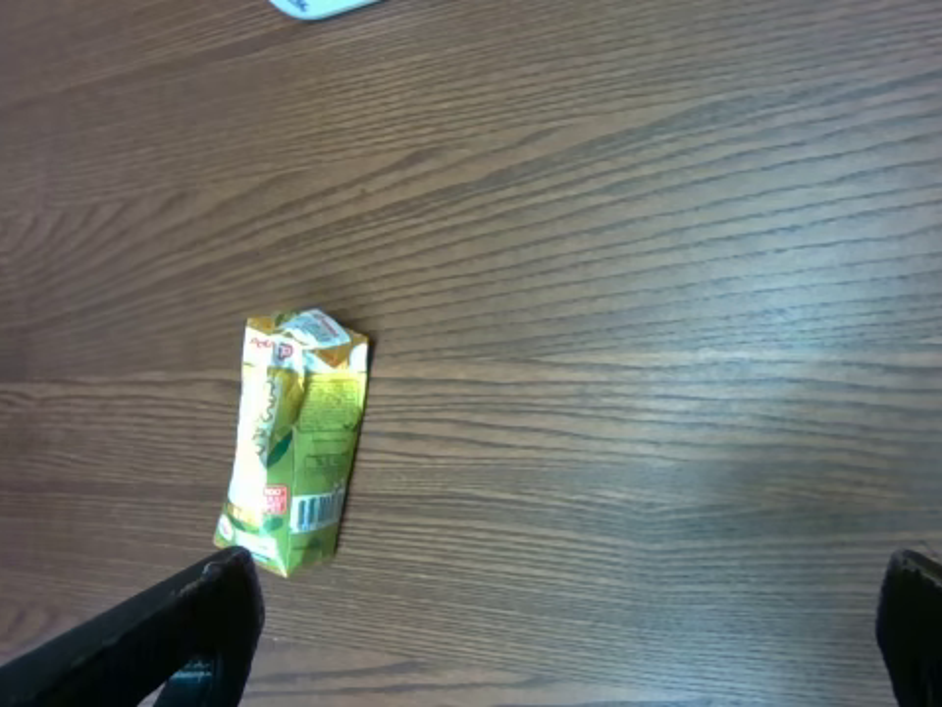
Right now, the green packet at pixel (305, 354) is 28 centimeters from the gripper tips.
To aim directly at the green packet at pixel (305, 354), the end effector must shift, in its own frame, down.
